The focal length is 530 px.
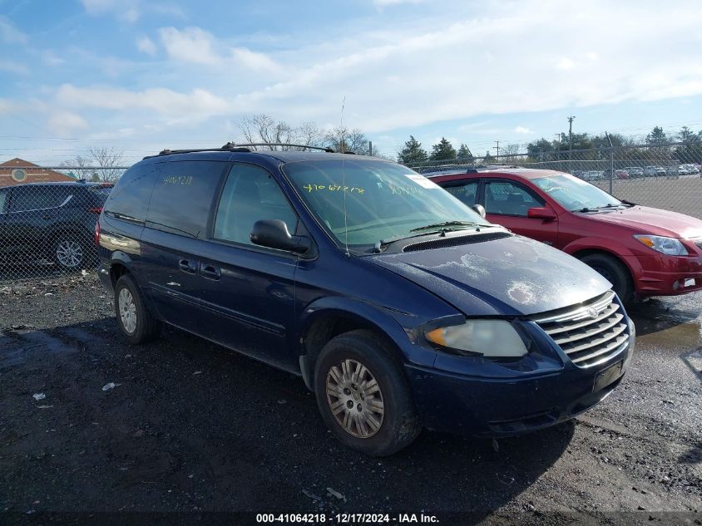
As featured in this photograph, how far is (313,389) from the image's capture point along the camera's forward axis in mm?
3578

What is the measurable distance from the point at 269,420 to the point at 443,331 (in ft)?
5.20

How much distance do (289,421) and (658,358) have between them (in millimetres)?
3385

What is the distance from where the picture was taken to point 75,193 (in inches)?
380

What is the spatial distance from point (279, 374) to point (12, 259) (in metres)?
7.19

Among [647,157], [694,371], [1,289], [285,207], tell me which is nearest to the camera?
[285,207]

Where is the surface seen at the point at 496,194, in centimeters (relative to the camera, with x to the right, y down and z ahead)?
(195, -93, 710)

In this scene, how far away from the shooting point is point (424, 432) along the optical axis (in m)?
3.49

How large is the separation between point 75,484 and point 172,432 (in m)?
0.69

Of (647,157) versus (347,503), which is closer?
(347,503)

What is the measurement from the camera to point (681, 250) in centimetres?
561

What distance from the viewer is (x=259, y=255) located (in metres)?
3.73

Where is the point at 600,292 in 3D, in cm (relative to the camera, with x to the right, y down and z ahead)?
(157, 19, 331)

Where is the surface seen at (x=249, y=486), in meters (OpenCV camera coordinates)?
(-0.56, 1.24, 2.92)

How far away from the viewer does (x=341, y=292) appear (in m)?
3.18

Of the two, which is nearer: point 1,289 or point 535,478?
point 535,478

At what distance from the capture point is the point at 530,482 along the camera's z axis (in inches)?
114

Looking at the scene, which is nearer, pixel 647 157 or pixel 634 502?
pixel 634 502

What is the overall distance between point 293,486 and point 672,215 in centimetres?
588

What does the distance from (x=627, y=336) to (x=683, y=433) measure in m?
0.78

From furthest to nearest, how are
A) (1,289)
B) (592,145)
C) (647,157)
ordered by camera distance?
(592,145) > (647,157) > (1,289)

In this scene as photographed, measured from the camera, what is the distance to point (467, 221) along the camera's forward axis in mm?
4175

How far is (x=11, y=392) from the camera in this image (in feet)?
14.3
